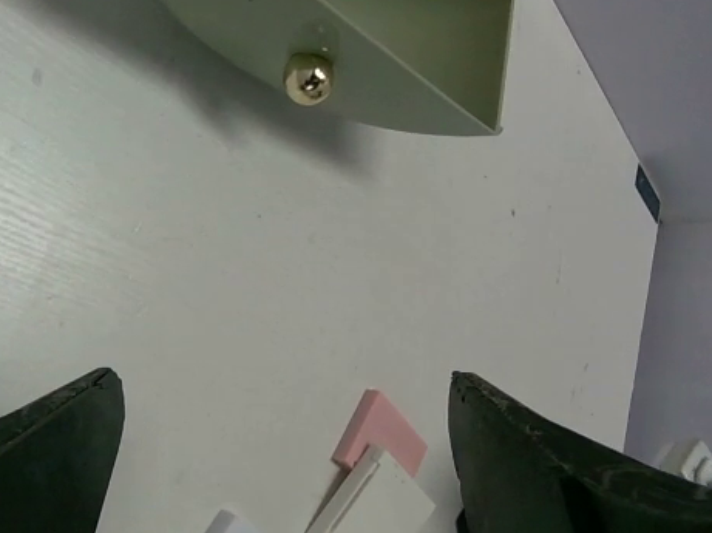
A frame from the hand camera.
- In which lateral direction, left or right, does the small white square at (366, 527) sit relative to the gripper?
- right
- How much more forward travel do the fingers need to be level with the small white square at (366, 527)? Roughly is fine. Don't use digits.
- fifty-four millimetres
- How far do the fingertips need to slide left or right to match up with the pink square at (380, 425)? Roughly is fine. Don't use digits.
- right fifty-three millimetres
